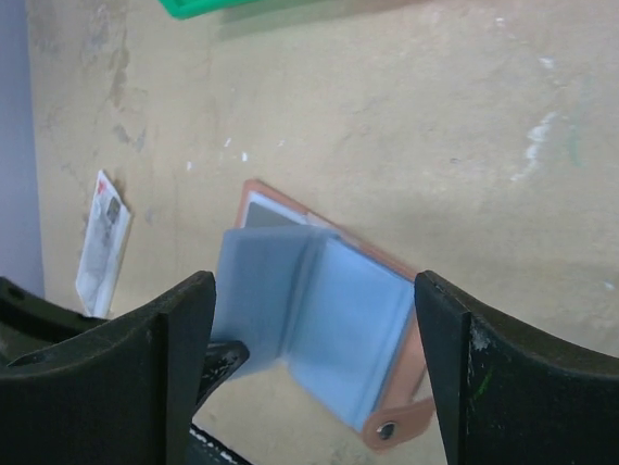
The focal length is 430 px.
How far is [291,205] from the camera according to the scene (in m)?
0.27

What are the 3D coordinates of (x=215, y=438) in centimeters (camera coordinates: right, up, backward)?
(-7.9, -17.2, -35.5)

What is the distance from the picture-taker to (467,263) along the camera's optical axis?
19.4 cm

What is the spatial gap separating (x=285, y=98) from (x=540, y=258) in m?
0.17

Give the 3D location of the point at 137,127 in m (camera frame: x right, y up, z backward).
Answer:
(-0.160, 0.098, -0.399)

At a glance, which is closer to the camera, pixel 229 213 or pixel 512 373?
pixel 512 373

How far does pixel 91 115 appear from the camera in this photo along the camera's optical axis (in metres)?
0.47

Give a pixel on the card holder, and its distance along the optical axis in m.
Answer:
(359, 319), 0.227 m

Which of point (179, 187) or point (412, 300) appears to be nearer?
point (412, 300)

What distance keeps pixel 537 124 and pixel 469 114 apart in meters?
0.03

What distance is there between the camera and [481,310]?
104 mm

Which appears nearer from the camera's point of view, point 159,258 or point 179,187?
point 179,187

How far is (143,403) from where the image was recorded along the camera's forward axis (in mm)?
90

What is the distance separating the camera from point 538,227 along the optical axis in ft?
0.56

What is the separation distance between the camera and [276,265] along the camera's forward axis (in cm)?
23.3

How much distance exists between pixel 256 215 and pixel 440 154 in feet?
0.45

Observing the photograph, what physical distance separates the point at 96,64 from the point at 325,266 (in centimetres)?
37.0

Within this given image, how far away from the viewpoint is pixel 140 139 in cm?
39.6
